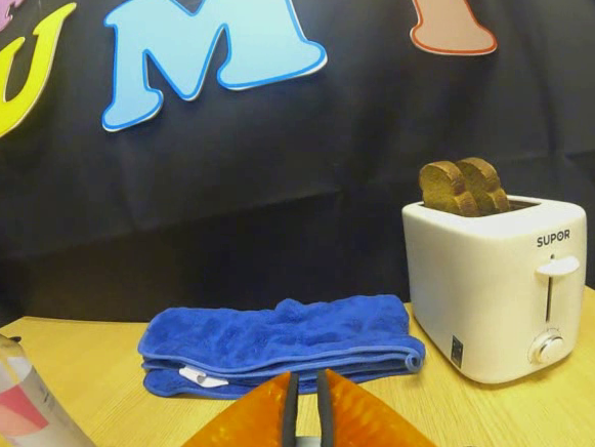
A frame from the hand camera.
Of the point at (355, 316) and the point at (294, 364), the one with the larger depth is the point at (355, 316).
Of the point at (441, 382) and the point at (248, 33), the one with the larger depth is the point at (248, 33).
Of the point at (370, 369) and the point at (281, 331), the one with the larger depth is the point at (281, 331).
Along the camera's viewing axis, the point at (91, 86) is 42.8 cm out.
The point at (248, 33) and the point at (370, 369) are 50.5 cm apart.
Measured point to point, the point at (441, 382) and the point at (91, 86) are 66.9 cm apart.
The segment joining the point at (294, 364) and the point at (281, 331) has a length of 6.9 cm.
